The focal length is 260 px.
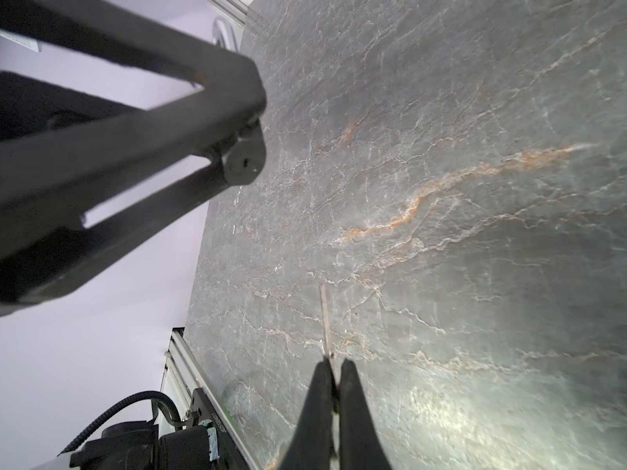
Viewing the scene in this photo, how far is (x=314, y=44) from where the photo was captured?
344mm

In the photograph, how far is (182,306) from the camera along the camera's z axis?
639 millimetres

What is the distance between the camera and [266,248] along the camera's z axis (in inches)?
14.22

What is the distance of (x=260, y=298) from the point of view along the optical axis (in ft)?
1.163

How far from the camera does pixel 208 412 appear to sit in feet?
1.323

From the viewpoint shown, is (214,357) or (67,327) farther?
(67,327)

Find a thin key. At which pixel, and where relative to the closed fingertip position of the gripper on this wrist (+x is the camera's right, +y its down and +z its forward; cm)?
[325,317], offset (0.6, 2.3, 14.6)

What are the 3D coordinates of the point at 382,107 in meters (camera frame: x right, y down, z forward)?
(0.063, -0.109, 0.232)

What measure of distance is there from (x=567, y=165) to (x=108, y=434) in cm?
45.8

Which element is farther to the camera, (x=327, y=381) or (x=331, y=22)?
(x=331, y=22)

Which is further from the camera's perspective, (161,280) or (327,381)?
(161,280)

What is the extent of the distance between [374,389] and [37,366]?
0.627 meters

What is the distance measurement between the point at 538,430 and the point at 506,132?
0.491 feet

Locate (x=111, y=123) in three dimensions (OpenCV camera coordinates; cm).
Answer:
(-4.2, -2.2, 5.8)

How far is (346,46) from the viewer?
0.289 metres

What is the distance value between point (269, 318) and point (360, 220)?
0.562 ft

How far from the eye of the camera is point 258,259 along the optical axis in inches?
14.73

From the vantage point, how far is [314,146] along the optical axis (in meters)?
0.308
